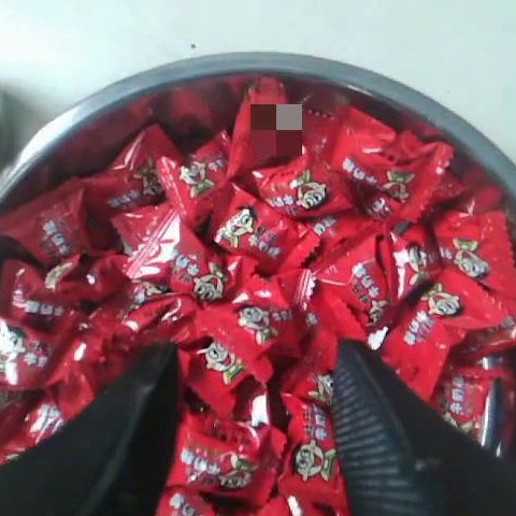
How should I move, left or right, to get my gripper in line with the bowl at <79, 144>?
left
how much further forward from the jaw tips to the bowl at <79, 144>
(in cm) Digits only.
9
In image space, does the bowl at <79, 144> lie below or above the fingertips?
above
